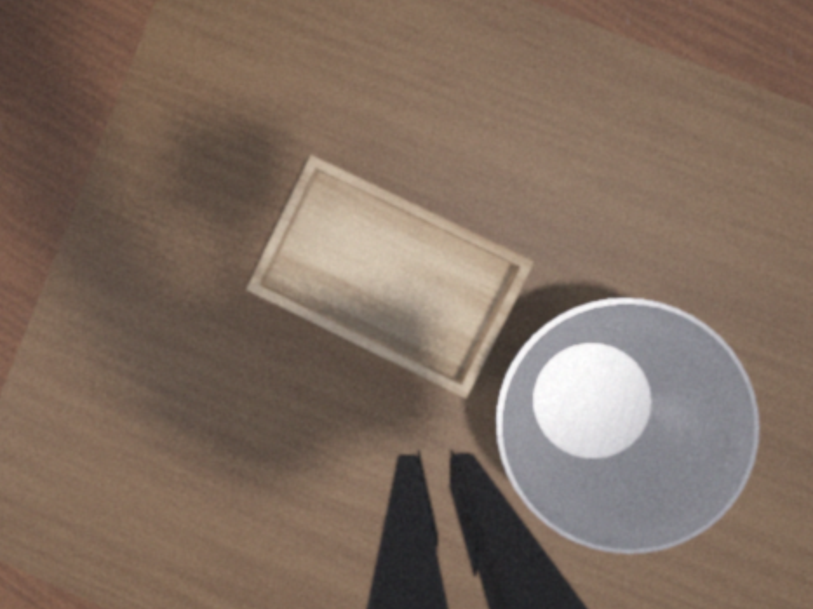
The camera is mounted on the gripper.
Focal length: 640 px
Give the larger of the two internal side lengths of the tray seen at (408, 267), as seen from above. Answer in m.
0.104 m.
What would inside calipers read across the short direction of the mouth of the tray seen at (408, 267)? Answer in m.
0.061 m.
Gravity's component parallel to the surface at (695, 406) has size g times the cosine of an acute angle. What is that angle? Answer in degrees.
32 deg.
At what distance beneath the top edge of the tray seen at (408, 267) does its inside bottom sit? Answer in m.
0.014 m.
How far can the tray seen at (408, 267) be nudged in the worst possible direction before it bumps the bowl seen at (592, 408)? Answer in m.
0.015 m.
